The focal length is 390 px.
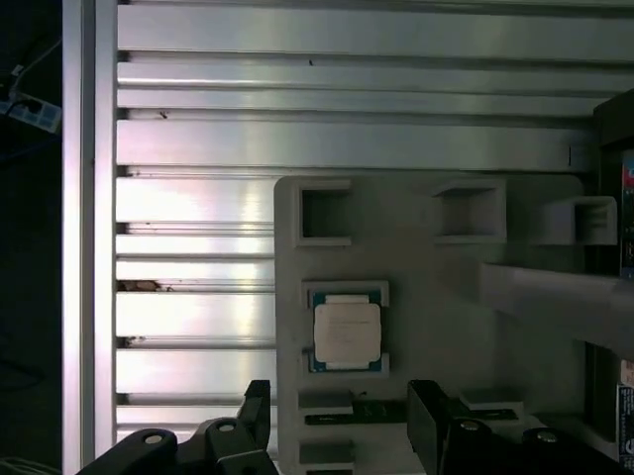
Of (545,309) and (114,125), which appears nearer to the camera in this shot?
(545,309)

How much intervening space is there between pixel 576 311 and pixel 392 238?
4.69 inches

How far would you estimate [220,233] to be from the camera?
272mm

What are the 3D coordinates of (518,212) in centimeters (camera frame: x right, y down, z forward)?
(14.1, -2.2, 27.0)

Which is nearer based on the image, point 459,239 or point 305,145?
point 459,239

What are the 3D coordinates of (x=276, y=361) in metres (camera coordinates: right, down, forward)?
(-0.026, 0.080, 0.266)

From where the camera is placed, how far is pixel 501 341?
0.891 feet

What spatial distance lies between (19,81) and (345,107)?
3.837 ft

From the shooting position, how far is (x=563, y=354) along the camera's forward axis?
0.27 m

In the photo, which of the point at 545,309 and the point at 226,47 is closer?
the point at 545,309

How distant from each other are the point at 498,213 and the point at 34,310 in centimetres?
121.4

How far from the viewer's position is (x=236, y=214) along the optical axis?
0.27 meters

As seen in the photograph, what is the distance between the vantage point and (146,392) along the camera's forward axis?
0.27m

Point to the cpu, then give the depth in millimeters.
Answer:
(347, 330), 253 millimeters

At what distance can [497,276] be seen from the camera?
0.25 m

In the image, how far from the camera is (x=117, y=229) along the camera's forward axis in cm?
27.1

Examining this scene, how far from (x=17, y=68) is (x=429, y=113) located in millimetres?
1223

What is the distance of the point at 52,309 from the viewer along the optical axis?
1.05 m
